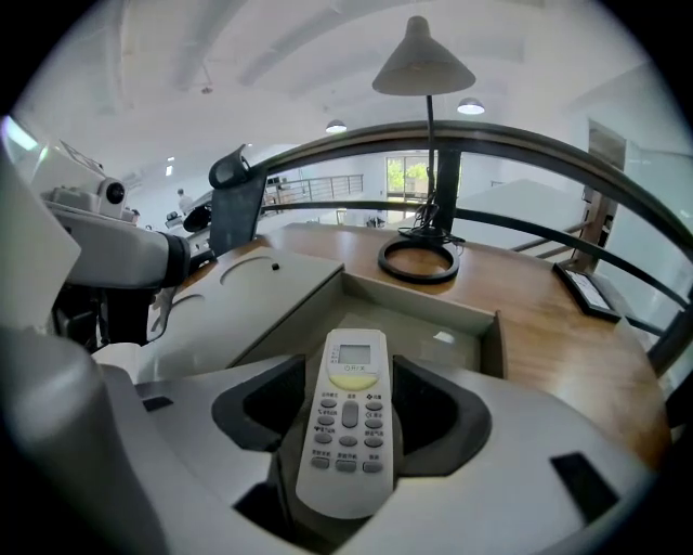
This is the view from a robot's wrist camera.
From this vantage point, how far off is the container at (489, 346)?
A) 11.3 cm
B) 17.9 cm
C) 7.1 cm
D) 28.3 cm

A) 11.3 cm

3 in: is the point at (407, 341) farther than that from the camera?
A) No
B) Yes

B) Yes

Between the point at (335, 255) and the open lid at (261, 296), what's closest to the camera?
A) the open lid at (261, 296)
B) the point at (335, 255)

A) the open lid at (261, 296)

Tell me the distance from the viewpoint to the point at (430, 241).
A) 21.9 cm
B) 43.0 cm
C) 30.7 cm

C) 30.7 cm

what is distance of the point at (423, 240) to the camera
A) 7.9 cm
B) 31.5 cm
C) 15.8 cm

B) 31.5 cm

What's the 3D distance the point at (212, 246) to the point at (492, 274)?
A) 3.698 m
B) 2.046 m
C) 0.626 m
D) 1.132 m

D) 1.132 m

